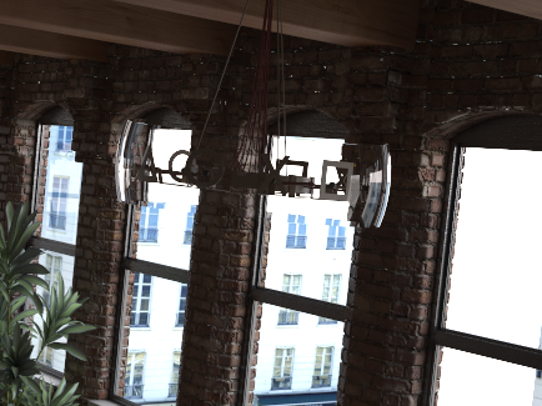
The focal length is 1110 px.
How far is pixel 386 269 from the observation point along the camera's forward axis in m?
5.76

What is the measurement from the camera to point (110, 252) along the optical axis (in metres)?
7.91

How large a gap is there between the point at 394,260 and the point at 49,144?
13.5ft

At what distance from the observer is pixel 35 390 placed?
7.50m

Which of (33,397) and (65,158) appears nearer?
(33,397)

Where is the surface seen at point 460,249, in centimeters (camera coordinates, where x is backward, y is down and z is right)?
(-565, 23, 95)

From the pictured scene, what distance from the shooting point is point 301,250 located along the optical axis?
6.54m

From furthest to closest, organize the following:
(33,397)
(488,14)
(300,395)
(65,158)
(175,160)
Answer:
(65,158) → (33,397) → (300,395) → (488,14) → (175,160)

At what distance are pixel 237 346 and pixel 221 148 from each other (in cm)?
405

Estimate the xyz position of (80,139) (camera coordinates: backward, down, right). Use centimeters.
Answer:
(-810, -47, -141)

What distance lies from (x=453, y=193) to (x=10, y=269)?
130 inches

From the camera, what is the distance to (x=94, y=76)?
784 centimetres

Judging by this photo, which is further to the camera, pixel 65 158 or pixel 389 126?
pixel 65 158

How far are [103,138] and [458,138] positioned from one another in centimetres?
308

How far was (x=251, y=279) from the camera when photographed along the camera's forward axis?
681 centimetres

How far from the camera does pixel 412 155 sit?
18.4 ft

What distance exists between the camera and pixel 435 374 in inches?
224

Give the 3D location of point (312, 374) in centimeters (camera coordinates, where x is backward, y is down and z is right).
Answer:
(-637, 98, 24)

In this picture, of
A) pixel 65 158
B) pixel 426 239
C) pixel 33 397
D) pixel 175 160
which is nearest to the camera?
pixel 175 160

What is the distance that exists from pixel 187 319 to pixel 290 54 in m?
1.84

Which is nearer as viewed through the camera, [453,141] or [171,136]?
[171,136]

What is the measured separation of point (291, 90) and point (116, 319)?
2.51 metres

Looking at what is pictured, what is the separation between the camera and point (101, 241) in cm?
794
